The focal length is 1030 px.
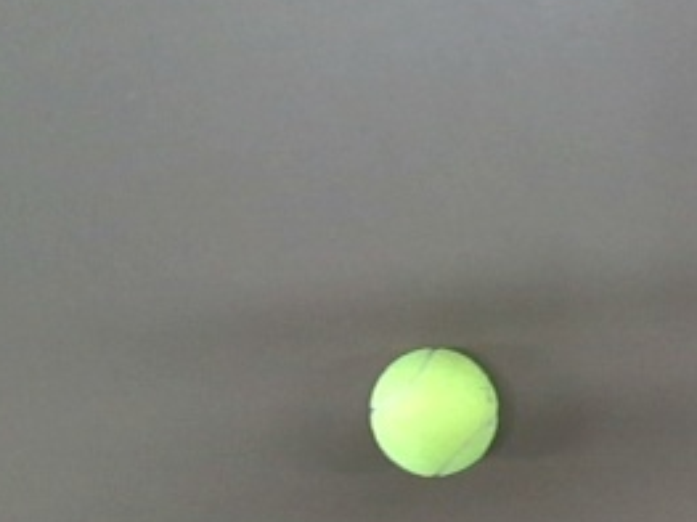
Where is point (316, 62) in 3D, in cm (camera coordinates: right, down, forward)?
(-1.5, -10.1, 52.8)

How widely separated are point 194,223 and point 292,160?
6.2 centimetres

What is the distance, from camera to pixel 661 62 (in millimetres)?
501

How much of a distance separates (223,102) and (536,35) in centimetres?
16.3

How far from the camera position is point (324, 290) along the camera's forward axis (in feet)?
1.805

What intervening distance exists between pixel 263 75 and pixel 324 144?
46 mm

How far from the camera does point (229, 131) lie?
542mm

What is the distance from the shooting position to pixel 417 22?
1.695ft

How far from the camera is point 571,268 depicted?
528mm

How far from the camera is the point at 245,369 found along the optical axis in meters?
0.565

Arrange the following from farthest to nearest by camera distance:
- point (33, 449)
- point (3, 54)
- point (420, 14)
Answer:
point (33, 449) > point (3, 54) > point (420, 14)

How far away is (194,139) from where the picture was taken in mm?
545

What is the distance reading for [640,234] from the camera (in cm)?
51.9

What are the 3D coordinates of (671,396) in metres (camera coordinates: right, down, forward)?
(0.172, 0.072, 0.533)

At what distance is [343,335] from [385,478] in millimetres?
83

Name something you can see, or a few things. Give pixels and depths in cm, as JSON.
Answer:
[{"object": "ball", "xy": [435, 412], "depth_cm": 50.8}]

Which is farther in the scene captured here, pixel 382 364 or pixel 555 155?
pixel 382 364

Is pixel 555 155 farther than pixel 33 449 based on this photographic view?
No
